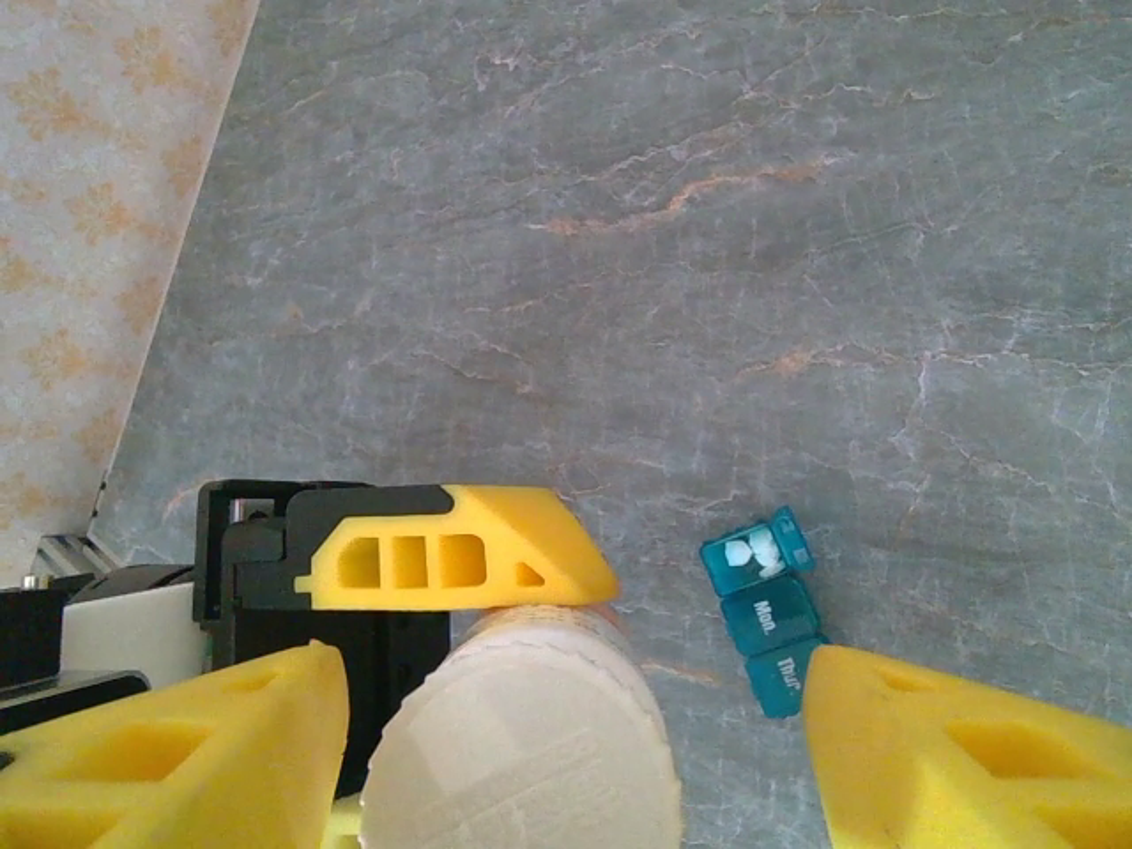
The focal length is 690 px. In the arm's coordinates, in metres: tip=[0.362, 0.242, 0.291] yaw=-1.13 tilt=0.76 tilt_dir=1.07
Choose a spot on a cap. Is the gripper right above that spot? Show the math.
Cap: at (531, 741)
Where the gripper would land: (579, 677)
Gap right in the picture ≈ -0.005 m
Gap up in the picture ≈ -0.009 m
Picture right, in the arm's axes = (cos(yaw), sin(yaw)) = (cos(-1.13), sin(-1.13)) = (0.427, -0.904)
Picture up, in the arm's axes = (-sin(yaw), cos(yaw)) = (0.904, 0.427)
Move = gap right · picture right + gap up · picture up = -0.005 · (0.427, -0.904) + (-0.009) · (0.904, 0.427) = (-0.010, 0.001) m
New position = tip + move = (0.362, 0.242) + (-0.010, 0.001) = (0.352, 0.243) m
Length of the move = √((-0.010)² + 0.001²) = 0.010 m
Lined up (within 0.02 m)? 0.010 < 0.02, so yes
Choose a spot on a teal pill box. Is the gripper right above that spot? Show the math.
Teal pill box: at (766, 609)
Where the gripper would land: (579, 677)
Gap right in the picture ≈ -0.036 m (measured parallel to the ground, though from here the point appears right of the landing spot)
Gap up in the picture ≈ -0.022 m (measured parallel to the ground, though from here the point appears above the landing spot)
Picture right, in the arm's axes = (cos(yaw), sin(yaw)) = (cos(-1.13), sin(-1.13)) = (0.427, -0.904)
Picture up, in the arm's axes = (-sin(yaw), cos(yaw)) = (0.904, 0.427)
Move = gap right · picture right + gap up · picture up = -0.036 · (0.427, -0.904) + (-0.022) · (0.904, 0.427) = (-0.035, 0.023) m
New position = tip + move = (0.362, 0.242) + (-0.035, 0.023) = (0.327, 0.265) m
Length of the move = √((-0.035)² + 0.023²) = 0.042 m
Lined up (within 0.02 m)? 0.042 ≥ 0.02, so no
